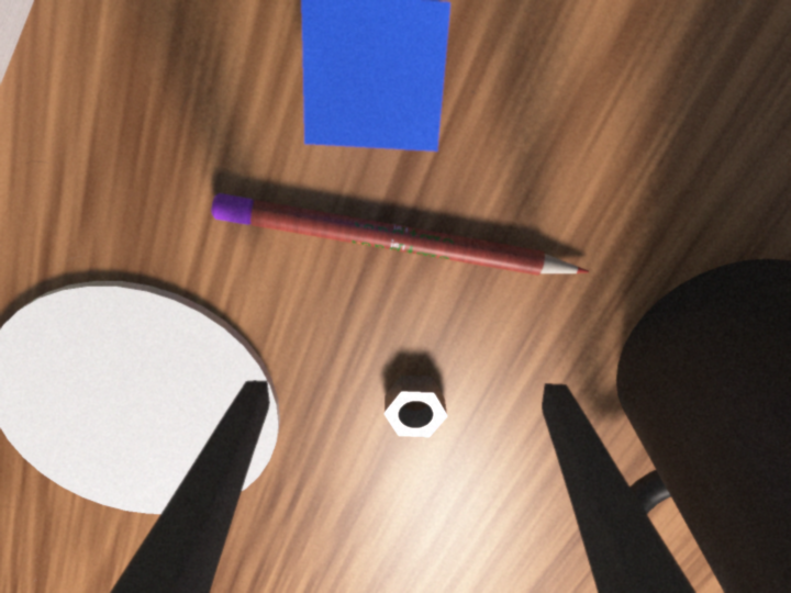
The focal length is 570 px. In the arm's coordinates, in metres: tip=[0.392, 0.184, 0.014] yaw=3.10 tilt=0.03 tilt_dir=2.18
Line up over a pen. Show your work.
Pen: at (387, 236)
Where the gripper would land: (403, 328)
Offset right in the picture ≈ -0.006 m
Offset up in the picture ≈ 0.037 m
Picture right, in the arm's axes = (cos(yaw), sin(yaw)) = (cos(3.10), sin(3.10)) = (-0.999, 0.042)
Picture up, in the arm's axes = (-sin(yaw), cos(yaw)) = (-0.042, -0.999)
Move = offset right × picture right + offset up × picture up = -0.006 × (-0.999, 0.042) + 0.037 × (-0.042, -0.999) = (0.004, -0.037) m
Goal = tip + move = (0.392, 0.184) + (0.004, -0.037) = (0.396, 0.147) m
Distance to move = √(0.004² + (-0.037)²) = 0.037 m
Lined up already (within 0.02 m)? 0.037 ≥ 0.02, so no
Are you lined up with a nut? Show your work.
Nut: at (419, 417)
Where the gripper would land: (403, 328)
Offset right in the picture ≈ 0.006 m
Offset up in the picture ≈ -0.036 m
Picture right, in the arm's axes = (cos(yaw), sin(yaw)) = (cos(3.10), sin(3.10)) = (-0.999, 0.042)
Picture up, in the arm's axes = (-sin(yaw), cos(yaw)) = (-0.042, -0.999)
Move = offset right × picture right + offset up × picture up = 0.006 × (-0.999, 0.042) + (-0.036) × (-0.042, -0.999) = (-0.004, 0.036) m
Goal = tip + move = (0.392, 0.184) + (-0.004, 0.036) = (0.388, 0.220) m
Distance to move = √((-0.004)² + 0.036²) = 0.036 m
Lined up (within 0.02 m)? 0.036 ≥ 0.02, so no
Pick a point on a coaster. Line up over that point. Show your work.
Coaster: at (123, 390)
Where the gripper would land: (403, 328)
Offset right in the picture ≈ -0.100 m
Offset up in the picture ≈ -0.023 m
Picture right, in the arm's axes = (cos(yaw), sin(yaw)) = (cos(3.10), sin(3.10)) = (-0.999, 0.042)
Picture up, in the arm's axes = (-sin(yaw), cos(yaw)) = (-0.042, -0.999)
Move = offset right × picture right + offset up × picture up = -0.100 × (-0.999, 0.042) + (-0.023) × (-0.042, -0.999) = (0.101, 0.019) m
Goal = tip + move = (0.392, 0.184) + (0.101, 0.019) = (0.493, 0.203) m
Distance to move = √(0.101² + 0.019²) = 0.103 m
Lined up already (within 0.02 m)? 0.103 ≥ 0.02, so no
